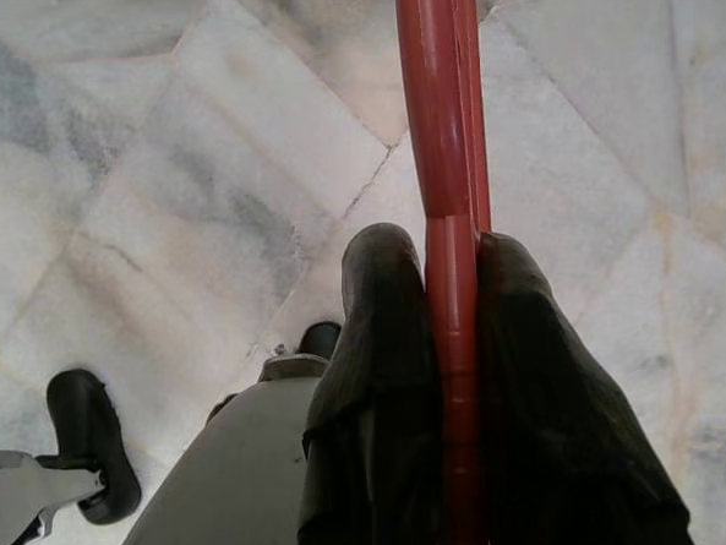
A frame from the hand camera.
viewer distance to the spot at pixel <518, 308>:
3 inches
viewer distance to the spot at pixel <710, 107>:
24 inches
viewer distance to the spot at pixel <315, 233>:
24 inches
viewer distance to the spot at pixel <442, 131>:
3 inches
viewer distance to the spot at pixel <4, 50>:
23 inches
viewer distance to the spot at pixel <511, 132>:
24 inches
